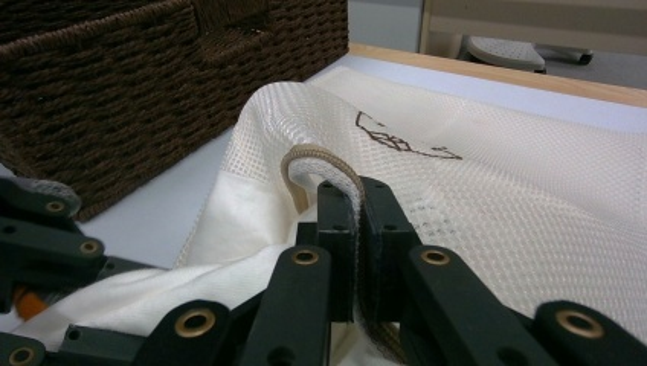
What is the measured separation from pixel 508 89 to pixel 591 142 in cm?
10.3

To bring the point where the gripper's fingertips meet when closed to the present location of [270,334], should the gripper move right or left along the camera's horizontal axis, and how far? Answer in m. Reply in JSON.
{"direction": "left", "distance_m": 0.017}

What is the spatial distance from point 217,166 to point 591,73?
1892mm

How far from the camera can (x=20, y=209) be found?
118mm

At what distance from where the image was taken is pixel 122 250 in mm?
218

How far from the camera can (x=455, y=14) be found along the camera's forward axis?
48.75 inches

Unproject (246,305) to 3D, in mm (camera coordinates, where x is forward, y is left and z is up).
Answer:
(65, 15, -24)

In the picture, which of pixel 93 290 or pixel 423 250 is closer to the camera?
pixel 423 250

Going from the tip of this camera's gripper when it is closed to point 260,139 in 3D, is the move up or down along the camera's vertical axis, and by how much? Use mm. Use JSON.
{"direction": "up", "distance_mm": 32}

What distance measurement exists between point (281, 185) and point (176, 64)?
6.30 inches

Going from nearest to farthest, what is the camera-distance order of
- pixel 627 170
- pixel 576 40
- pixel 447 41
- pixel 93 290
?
1. pixel 93 290
2. pixel 627 170
3. pixel 576 40
4. pixel 447 41

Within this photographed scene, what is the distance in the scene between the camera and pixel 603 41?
1048mm

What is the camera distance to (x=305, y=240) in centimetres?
8.9

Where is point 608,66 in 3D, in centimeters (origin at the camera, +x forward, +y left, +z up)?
(155.7, -135.5, 55.8)

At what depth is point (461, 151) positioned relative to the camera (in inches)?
10.42

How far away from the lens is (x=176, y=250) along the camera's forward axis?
0.696ft

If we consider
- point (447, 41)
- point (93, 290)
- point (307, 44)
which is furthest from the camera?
point (447, 41)

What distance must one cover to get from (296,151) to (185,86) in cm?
18.7

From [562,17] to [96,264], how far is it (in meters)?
1.406

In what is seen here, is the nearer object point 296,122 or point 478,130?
point 296,122

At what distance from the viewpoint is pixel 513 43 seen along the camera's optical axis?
1.651 m

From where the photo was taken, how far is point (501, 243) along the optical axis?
0.136 metres

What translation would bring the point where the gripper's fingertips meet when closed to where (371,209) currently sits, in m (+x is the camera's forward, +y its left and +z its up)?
(-0.022, -0.004, 0.001)

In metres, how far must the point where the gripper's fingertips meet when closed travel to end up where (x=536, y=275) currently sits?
0.081

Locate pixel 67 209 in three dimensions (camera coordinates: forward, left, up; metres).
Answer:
(0.129, 0.100, -0.010)

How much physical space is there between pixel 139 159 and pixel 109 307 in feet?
0.639

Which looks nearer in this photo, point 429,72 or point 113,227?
point 113,227
